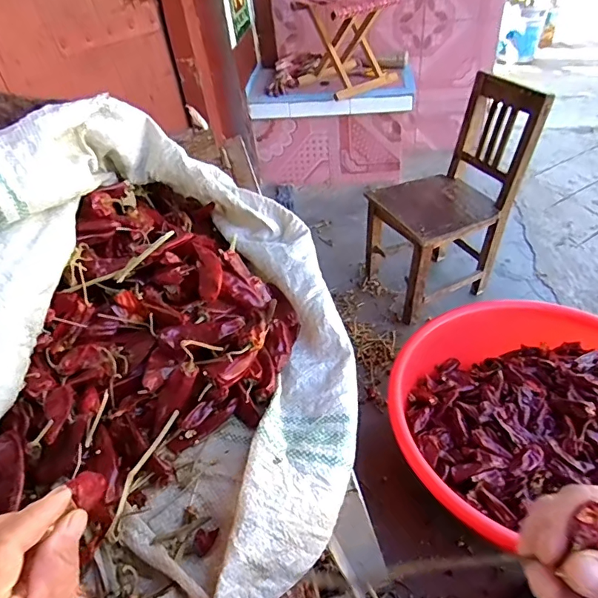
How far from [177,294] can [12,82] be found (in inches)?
38.71

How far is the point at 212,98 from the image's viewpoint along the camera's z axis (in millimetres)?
1571

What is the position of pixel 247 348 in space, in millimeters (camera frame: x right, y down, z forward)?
(-52, 51, 468)

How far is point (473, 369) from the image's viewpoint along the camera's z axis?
1.06 m

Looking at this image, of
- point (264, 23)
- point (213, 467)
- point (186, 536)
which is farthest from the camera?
point (264, 23)

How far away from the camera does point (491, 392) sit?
0.94 meters

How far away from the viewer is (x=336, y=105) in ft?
5.22

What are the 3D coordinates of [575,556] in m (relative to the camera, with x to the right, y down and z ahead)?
(0.137, 0.128, 0.218)

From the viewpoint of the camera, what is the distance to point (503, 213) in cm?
112.1

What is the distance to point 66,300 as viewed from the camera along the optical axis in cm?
48.4

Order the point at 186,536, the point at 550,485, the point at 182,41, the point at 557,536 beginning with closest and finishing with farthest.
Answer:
the point at 557,536
the point at 186,536
the point at 550,485
the point at 182,41

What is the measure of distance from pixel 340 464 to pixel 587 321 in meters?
0.80

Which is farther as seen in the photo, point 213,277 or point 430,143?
point 430,143

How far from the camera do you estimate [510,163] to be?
1.07 m

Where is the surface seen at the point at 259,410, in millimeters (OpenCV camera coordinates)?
(-39, 112, 458)

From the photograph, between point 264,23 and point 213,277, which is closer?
point 213,277

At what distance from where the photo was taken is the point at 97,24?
1.26m

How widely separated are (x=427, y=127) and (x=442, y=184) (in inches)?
24.60

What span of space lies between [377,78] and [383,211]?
549mm

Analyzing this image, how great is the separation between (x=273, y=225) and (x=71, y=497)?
16.75 inches

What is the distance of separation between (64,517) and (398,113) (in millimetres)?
1535

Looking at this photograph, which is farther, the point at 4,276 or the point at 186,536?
the point at 4,276

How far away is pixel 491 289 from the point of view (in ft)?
4.44
